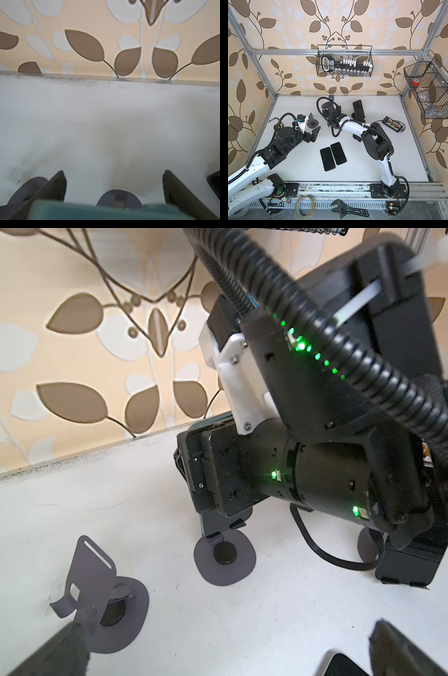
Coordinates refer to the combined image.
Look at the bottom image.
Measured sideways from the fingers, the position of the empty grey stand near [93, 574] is 13 cm left.
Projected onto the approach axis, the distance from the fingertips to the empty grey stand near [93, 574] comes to 14 cm.
